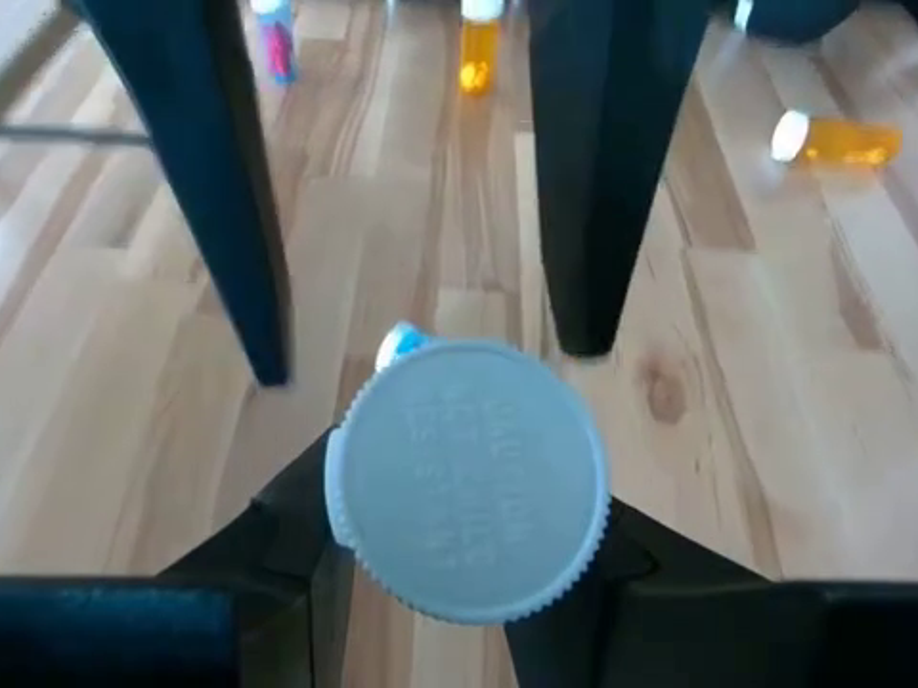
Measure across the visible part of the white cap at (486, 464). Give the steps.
Real span ≈ 2.7 cm
Edge pixels: (381, 584), (561, 381)
Span in the image = √((561 - 381)² + (584 - 381)²) = 271 px
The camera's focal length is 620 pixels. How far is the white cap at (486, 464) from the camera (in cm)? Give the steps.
Depth = focal length · real span / span in the image = 620 · 2.7 / 271 = 6.2 cm
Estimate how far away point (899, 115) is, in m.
0.420
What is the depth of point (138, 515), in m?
0.262
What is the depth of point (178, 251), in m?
0.357
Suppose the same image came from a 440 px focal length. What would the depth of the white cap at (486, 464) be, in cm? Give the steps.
Depth = focal length · real span / span in the image = 440 · 2.7 / 271 = 4.4 cm
